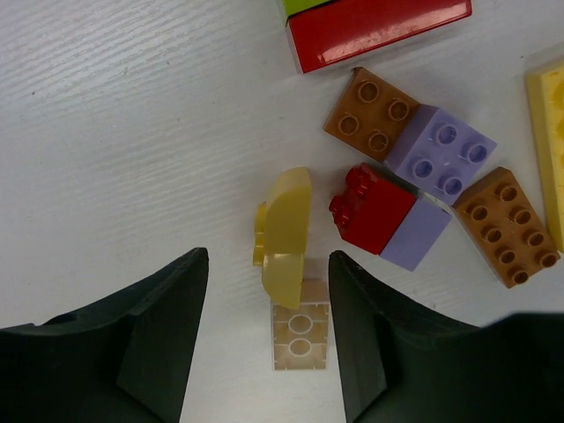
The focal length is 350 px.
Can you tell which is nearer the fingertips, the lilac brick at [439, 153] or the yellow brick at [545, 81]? the lilac brick
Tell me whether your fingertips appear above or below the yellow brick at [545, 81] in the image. below
